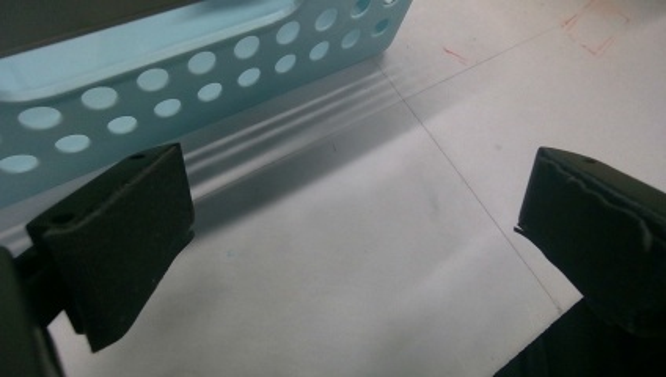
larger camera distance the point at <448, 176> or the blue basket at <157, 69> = the point at <448, 176>
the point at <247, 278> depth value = 4.7 inches
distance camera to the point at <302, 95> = 5.9 inches
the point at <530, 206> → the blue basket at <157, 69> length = 4.1 inches
